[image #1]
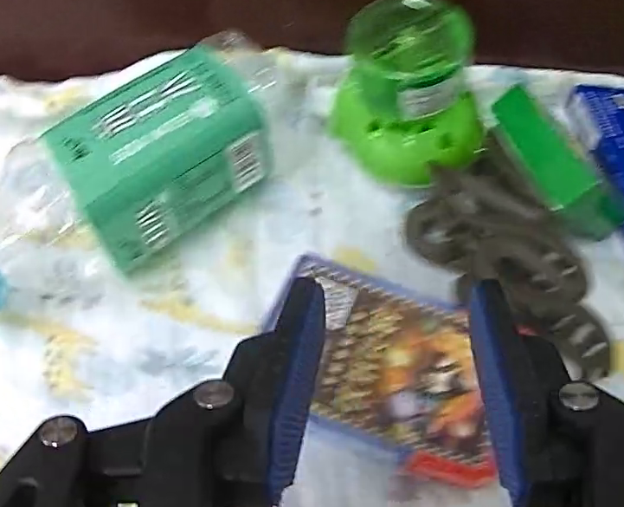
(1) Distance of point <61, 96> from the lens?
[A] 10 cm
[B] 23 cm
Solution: B
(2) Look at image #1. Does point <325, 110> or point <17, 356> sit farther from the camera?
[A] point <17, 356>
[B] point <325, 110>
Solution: B
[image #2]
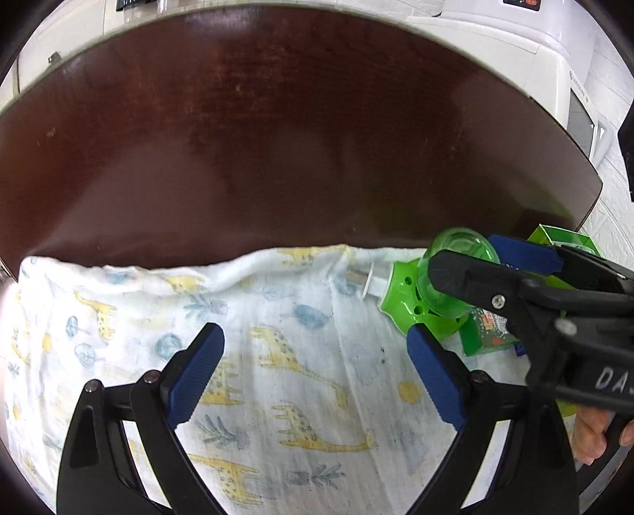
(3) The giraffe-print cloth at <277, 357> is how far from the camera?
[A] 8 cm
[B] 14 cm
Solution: B
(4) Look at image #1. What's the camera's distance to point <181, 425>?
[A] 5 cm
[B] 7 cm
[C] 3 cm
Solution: B
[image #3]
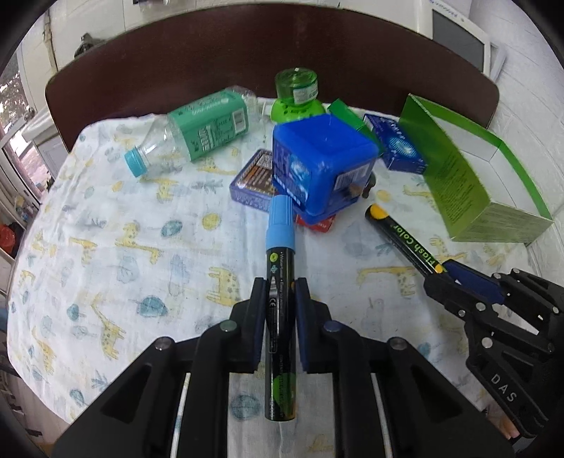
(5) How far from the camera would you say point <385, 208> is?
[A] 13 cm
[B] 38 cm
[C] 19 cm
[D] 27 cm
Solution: C
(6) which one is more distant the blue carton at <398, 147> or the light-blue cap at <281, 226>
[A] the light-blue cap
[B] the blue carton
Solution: B
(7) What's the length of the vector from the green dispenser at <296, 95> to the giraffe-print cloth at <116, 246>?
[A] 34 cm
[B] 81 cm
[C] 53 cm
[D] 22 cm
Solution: D
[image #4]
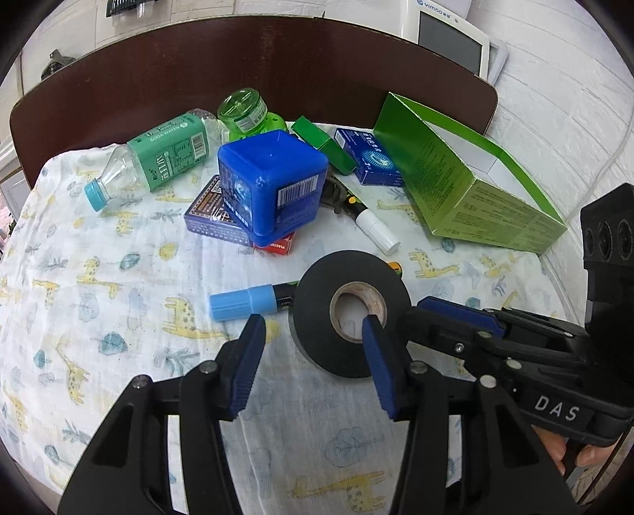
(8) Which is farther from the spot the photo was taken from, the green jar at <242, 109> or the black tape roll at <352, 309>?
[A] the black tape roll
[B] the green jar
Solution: B
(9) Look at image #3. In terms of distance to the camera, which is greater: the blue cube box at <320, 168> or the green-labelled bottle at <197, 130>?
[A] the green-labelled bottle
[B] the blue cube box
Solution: A
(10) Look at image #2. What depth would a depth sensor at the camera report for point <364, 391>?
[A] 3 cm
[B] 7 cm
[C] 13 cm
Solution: C
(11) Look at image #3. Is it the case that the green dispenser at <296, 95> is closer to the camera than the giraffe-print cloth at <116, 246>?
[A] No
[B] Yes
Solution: A
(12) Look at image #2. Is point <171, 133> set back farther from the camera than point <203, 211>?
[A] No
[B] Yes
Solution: A
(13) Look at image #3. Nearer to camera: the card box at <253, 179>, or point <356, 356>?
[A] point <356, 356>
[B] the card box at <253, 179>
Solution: A
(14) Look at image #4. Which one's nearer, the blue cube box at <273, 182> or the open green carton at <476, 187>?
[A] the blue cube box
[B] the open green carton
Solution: A
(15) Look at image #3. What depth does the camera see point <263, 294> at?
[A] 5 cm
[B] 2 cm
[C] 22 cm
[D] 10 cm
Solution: D
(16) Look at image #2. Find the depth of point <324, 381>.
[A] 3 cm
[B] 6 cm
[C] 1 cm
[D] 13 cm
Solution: D
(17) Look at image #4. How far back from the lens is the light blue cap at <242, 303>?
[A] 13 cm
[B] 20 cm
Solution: A
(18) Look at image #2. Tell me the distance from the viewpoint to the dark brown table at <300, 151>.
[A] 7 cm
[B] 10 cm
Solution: B
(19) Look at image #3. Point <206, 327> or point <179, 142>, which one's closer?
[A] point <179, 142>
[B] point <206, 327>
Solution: B
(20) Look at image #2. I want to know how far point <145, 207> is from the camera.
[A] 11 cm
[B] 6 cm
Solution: A
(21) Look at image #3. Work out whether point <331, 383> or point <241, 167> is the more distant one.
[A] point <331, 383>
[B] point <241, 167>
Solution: B
